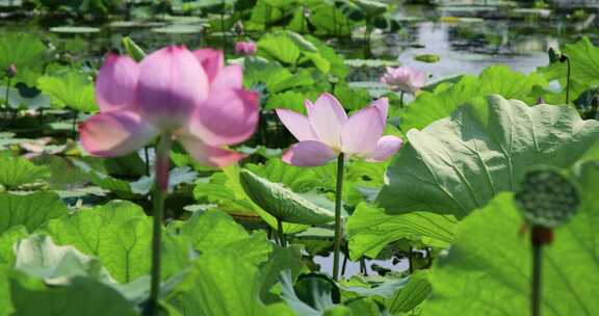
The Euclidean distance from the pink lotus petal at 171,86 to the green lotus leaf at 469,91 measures 2.25 metres.
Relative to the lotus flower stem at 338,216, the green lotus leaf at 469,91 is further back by 1.26 metres.
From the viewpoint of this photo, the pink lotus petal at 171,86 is 1.75 metres away.
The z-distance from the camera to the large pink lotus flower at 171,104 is 1.75 metres.
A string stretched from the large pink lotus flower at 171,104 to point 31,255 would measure 0.36 metres.
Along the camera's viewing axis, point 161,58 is 1.76 metres out.
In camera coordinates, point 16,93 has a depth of 5.76 metres.
